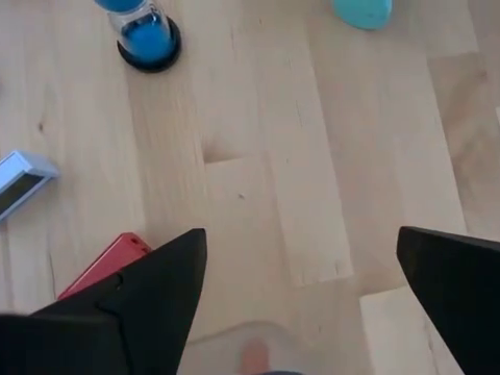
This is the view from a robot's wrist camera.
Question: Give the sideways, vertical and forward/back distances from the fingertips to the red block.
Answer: 10.2 cm to the left; 5.5 cm down; 9.0 cm forward

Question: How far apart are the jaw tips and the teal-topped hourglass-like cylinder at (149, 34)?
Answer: 19.3 cm

